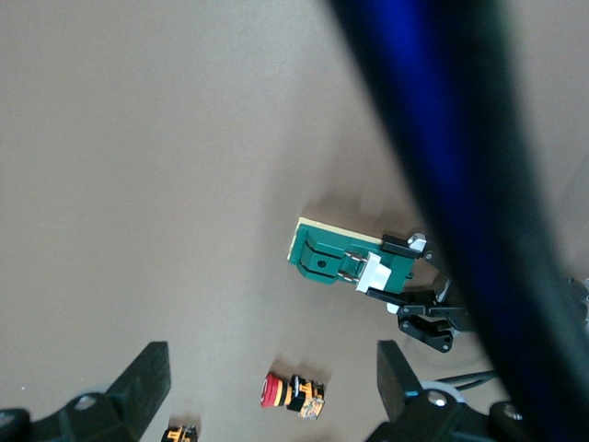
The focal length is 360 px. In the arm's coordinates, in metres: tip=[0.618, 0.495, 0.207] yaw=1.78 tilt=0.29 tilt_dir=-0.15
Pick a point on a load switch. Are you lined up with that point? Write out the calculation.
Load switch: pixel (343, 261)
Going straight down, the gripper lands at: (305, 203)
Error right in the image ≈ 0.039 m
Error up in the image ≈ -0.046 m
Image right, in the arm's axes = (cos(yaw), sin(yaw)) = (cos(1.78), sin(1.78)) = (-0.208, 0.978)
Image up, in the arm's axes = (-sin(yaw), cos(yaw)) = (-0.978, -0.208)
Move = error right · image right + error up · image up = 0.039 · (-0.208, 0.978) + (-0.046) · (-0.978, -0.208) = (0.037, 0.048) m
Goal = tip + move = (0.618, 0.495) + (0.037, 0.048) = (0.655, 0.543) m
Length of the move = √(0.037² + 0.048²) = 0.061 m
Lined up (within 0.02 m)? 0.061 ≥ 0.02, so no
